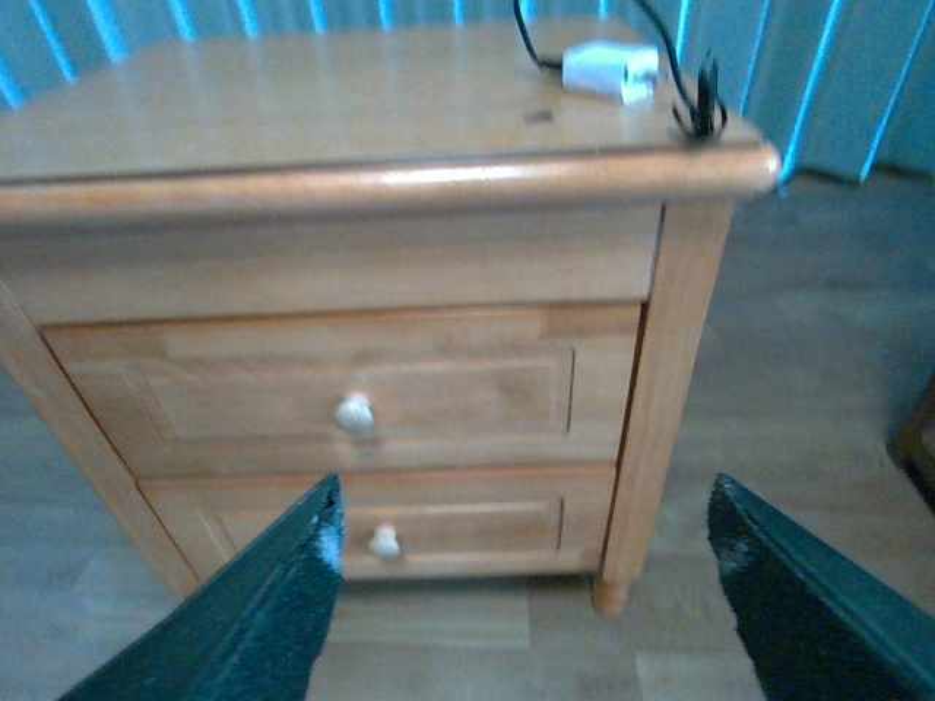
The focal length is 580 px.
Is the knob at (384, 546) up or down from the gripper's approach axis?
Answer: down
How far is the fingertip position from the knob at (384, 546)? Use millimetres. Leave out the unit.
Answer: 409
